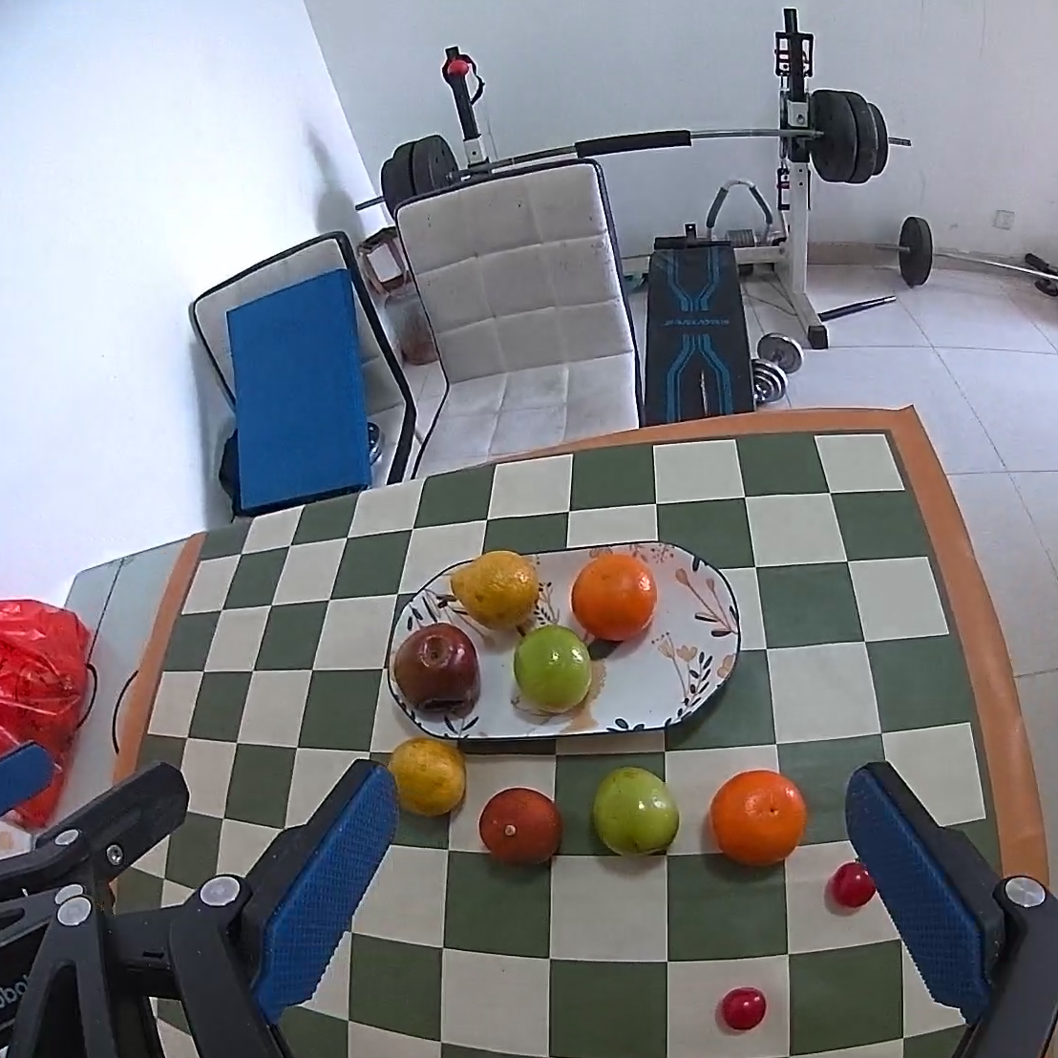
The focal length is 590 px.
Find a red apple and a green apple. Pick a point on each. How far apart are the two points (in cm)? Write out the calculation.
Red apple: pixel (434, 671), depth ≈ 40.5 cm
Green apple: pixel (636, 818), depth ≈ 35.1 cm
Gap across the image ≈ 16.6 cm
Depth gap = 40.5 - 35.1 = 5.4 cm
Distance = sqrt(gap across the image^2 + depth gap^2) = sqrt(16.6^2 + 5.4^2) = 17.5 cm
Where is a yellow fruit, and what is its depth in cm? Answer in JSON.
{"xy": [424, 766], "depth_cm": 37.8}
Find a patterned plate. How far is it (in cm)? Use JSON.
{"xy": [652, 680], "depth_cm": 43.6}
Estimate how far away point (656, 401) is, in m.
1.486
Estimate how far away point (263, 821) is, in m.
0.424
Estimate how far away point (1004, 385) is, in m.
1.550
